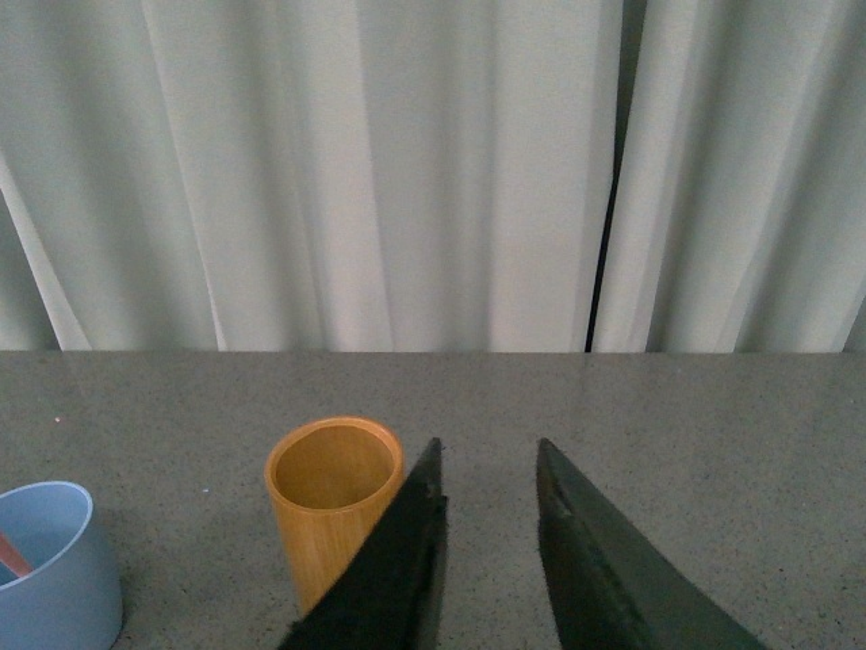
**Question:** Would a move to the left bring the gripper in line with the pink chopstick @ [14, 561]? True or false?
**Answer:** True

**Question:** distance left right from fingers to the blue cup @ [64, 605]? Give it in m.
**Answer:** 0.207 m to the left

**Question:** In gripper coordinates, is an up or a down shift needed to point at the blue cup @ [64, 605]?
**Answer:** Down

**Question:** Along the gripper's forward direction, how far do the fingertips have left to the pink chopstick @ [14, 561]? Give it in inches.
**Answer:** ~4.2 in

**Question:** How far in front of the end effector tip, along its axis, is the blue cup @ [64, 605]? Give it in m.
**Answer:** ~0.098 m

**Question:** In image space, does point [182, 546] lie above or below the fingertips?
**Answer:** Below

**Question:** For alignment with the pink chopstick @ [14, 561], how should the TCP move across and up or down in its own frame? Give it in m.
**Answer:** 0.228 m to the left, 0.175 m down

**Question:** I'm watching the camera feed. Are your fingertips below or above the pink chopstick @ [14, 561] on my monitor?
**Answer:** Above

